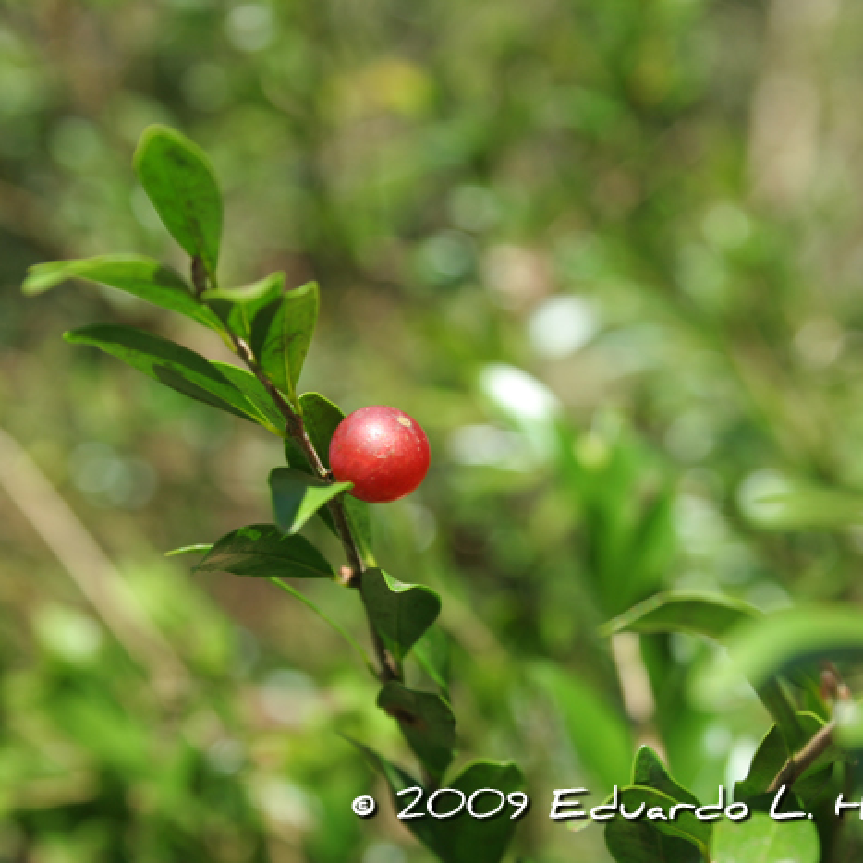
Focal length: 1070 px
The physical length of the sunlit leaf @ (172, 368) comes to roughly 2.1 centimeters.
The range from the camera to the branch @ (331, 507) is 10.1 centimeters.
